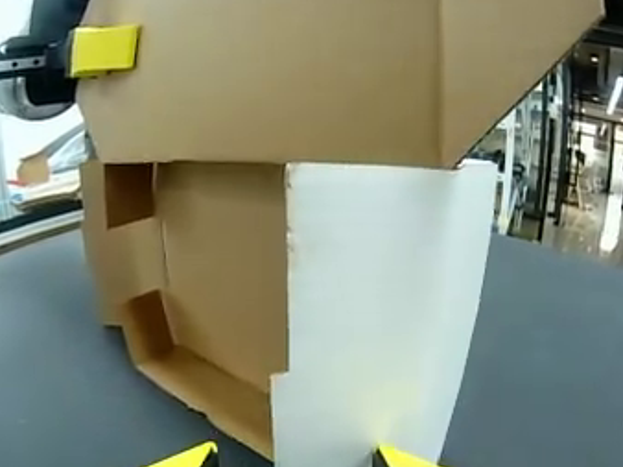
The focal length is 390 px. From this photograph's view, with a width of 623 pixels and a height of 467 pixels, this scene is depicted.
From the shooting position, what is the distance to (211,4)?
12.2 centimetres

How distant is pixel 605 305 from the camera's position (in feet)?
1.09

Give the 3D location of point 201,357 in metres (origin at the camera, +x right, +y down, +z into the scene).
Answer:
(-0.073, 0.081, 0.240)

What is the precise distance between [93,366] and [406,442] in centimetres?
21.8

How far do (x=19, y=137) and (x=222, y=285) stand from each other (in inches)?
117.91

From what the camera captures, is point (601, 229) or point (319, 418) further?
point (601, 229)

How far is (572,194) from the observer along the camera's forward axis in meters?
5.14

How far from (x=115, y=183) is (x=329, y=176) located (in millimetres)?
179

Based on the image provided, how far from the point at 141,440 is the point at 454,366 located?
0.16 meters

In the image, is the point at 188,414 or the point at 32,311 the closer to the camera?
the point at 188,414

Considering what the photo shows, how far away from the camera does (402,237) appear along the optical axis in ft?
0.33

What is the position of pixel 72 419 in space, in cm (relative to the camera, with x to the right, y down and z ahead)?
(-13.9, 10.3, 17.4)

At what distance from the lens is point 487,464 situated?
152 mm

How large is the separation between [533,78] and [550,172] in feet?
8.81

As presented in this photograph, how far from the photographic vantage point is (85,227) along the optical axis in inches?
10.10

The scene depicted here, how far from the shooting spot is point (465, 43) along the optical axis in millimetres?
78

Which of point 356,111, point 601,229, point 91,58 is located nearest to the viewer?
point 356,111

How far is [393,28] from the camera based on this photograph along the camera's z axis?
87mm

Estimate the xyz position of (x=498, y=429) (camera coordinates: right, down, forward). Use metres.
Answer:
(0.105, 0.102, 0.175)

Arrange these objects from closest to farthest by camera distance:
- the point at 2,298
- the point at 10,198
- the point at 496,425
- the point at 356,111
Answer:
the point at 356,111 < the point at 496,425 < the point at 2,298 < the point at 10,198

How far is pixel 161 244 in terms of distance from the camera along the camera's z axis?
0.807ft

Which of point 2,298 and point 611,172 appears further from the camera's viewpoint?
point 611,172

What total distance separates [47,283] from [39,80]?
0.28 metres
